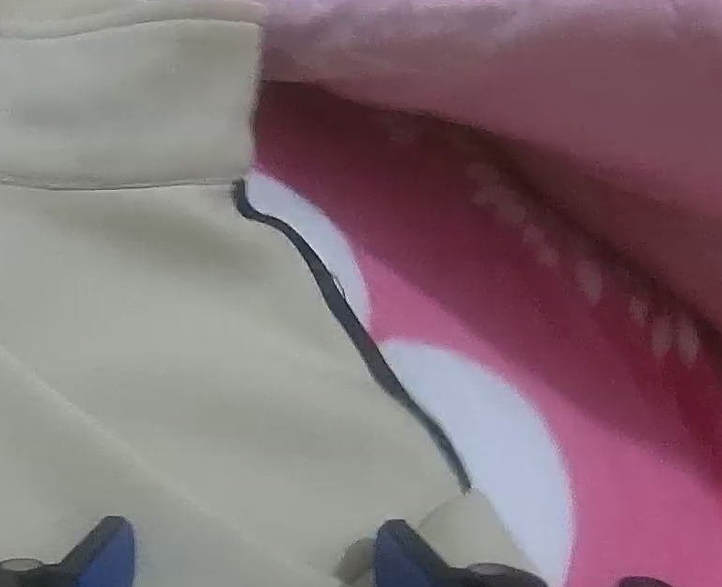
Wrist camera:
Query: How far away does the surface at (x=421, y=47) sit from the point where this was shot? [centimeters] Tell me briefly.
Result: In camera coordinates, the surface at (x=421, y=47) has a depth of 20.3 centimeters.
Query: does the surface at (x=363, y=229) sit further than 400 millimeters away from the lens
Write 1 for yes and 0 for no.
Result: 0
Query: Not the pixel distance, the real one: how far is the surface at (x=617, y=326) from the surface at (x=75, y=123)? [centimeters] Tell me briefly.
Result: The 3D distance between the surface at (x=617, y=326) and the surface at (x=75, y=123) comes to 22.3 centimeters.
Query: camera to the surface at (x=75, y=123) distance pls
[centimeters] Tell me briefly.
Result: The surface at (x=75, y=123) sits 19.0 centimeters from the camera.
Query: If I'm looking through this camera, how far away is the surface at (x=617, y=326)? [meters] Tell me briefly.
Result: The range from the camera to the surface at (x=617, y=326) is 0.285 meters.
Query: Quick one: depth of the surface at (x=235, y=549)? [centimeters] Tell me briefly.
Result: The z-distance from the camera to the surface at (x=235, y=549) is 14.5 centimeters.
